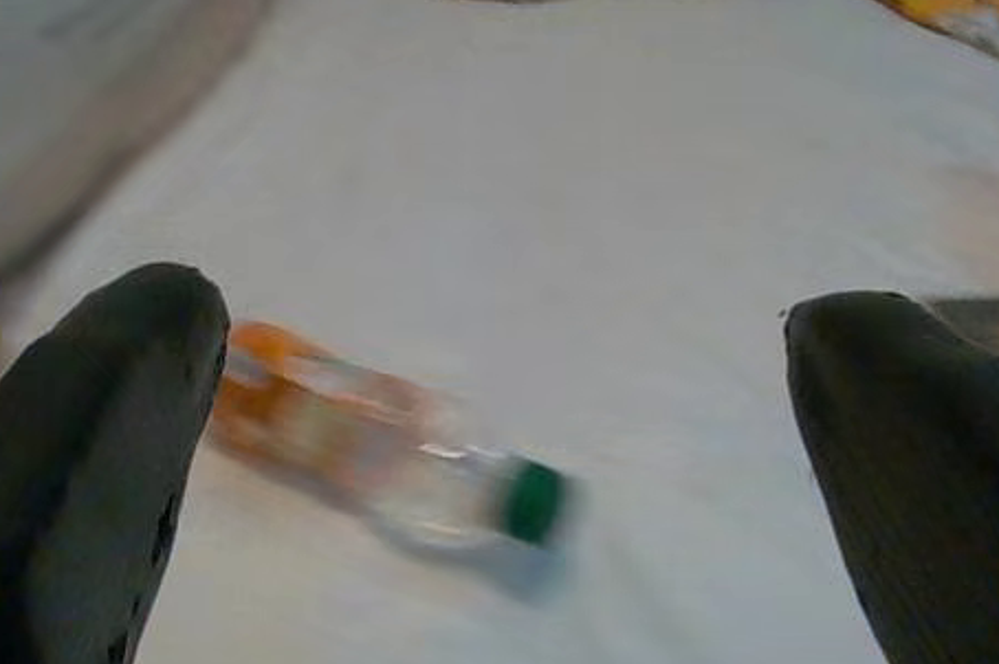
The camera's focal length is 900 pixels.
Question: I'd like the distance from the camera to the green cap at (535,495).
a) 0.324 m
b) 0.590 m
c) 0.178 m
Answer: a) 0.324 m

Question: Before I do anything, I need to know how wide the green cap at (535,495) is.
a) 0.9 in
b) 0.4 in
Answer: a) 0.9 in

